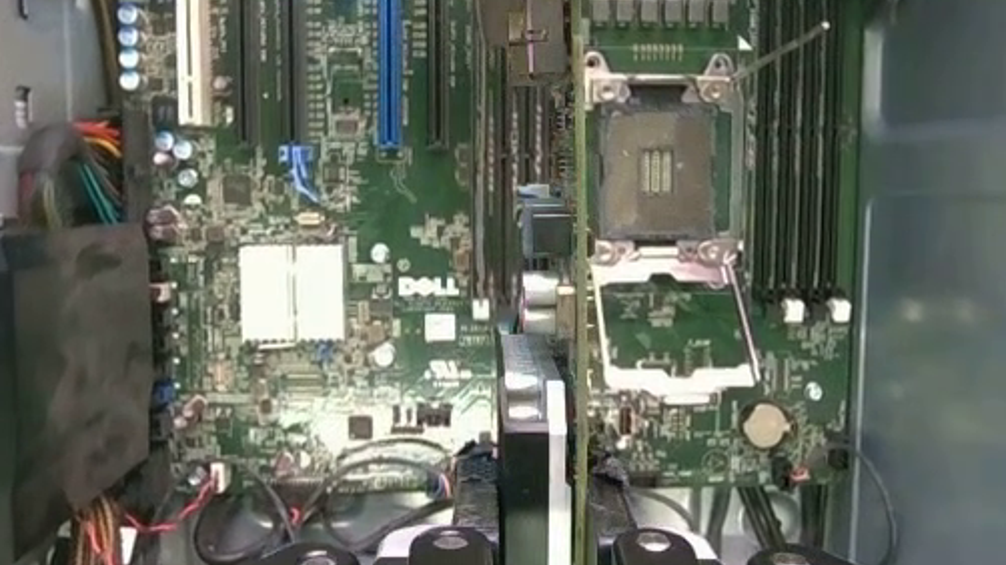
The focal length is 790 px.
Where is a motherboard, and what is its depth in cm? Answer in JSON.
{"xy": [321, 293], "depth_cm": 34.1}
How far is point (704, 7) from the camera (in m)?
0.340
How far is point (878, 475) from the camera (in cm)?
33.4
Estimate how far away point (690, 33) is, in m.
0.342
